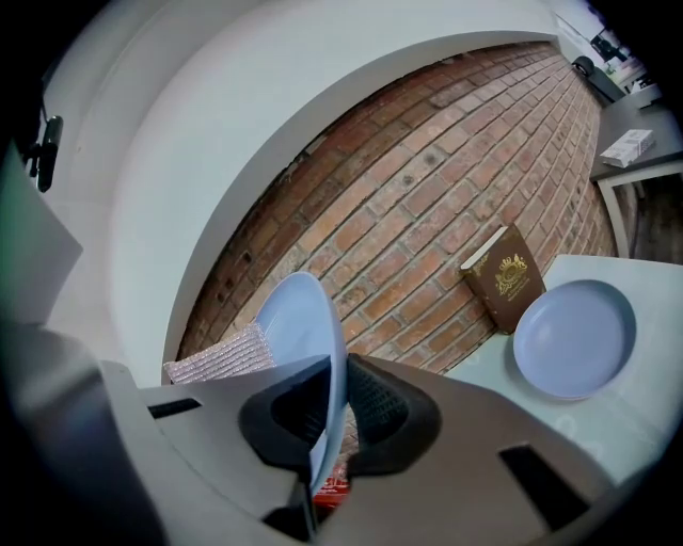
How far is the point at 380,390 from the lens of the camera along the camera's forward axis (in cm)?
7.3

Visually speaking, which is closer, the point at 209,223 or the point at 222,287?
the point at 209,223

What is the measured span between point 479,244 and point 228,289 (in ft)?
2.33

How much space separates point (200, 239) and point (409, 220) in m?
0.48

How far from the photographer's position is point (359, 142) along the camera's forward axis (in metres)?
0.34

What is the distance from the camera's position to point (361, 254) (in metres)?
0.36

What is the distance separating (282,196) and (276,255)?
0.16m

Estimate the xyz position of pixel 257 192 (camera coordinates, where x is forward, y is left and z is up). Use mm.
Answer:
(330, 207, 186)

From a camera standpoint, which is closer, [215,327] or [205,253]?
[205,253]

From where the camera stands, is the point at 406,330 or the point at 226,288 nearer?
the point at 406,330

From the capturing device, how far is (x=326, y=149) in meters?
0.35

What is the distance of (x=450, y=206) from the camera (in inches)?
12.50

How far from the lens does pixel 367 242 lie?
0.36m

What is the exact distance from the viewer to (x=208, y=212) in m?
0.27

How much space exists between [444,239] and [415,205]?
0.332 ft

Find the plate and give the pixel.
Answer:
(310, 351)

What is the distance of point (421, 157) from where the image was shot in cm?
31.6

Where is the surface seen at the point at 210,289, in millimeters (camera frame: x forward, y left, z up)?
(465, 471, -65)
